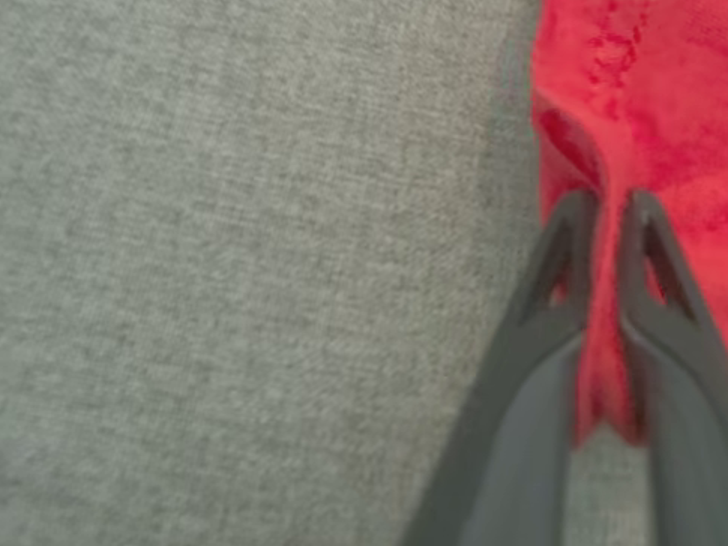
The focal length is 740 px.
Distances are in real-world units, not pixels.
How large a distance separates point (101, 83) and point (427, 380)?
6.8 cm

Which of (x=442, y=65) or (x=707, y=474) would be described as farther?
(x=442, y=65)

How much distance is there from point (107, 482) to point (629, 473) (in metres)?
0.071

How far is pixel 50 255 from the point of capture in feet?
0.383

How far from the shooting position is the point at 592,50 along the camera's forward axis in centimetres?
10.6

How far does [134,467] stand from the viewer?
109 mm

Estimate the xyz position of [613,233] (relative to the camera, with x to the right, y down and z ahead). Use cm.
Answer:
(3.1, -0.5, 8.8)

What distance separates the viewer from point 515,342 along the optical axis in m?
0.077

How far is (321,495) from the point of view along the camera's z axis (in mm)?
108

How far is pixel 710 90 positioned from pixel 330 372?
7.2 centimetres

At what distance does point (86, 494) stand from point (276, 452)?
0.023 metres

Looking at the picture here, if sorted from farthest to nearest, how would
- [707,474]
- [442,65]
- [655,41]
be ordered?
[442,65], [655,41], [707,474]

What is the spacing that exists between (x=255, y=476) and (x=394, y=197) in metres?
0.044

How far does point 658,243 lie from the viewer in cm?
8.6

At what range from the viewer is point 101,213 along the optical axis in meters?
0.118

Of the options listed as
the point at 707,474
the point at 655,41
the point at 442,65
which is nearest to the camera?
the point at 707,474

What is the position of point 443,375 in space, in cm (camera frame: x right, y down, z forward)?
(1.2, 1.5, 11.2)

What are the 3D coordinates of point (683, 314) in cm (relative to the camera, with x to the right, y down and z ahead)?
(3.5, 0.5, 7.7)

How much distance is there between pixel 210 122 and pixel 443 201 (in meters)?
0.038

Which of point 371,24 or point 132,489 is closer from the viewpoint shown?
point 132,489

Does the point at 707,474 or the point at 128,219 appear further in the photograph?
the point at 128,219

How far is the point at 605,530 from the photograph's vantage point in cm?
10.8

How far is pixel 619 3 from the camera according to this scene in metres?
0.104
